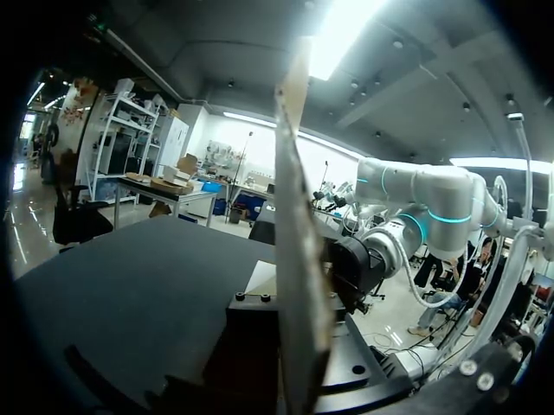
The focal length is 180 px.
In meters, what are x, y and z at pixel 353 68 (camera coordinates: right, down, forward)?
(1.118, -2.381, 2.116)

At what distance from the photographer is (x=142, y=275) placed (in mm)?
281

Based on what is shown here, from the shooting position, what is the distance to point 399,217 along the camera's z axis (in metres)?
0.356

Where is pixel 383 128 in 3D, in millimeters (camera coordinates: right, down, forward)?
(2525, -2194, 3802)

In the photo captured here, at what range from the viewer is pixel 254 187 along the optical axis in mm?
4415

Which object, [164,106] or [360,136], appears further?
[360,136]

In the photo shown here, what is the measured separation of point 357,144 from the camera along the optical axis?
4477 mm

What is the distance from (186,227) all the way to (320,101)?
4190 millimetres

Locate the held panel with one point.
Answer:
(294,251)

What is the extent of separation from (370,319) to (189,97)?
5353 millimetres

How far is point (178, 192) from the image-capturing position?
46.96 inches

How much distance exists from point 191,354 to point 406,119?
453.0 cm

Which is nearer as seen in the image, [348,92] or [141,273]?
[141,273]

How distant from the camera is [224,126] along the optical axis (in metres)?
4.304

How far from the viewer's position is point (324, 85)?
2.900 metres

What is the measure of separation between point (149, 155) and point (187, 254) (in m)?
3.478

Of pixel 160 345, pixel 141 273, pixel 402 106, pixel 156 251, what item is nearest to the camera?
pixel 160 345

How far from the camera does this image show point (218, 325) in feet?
0.827
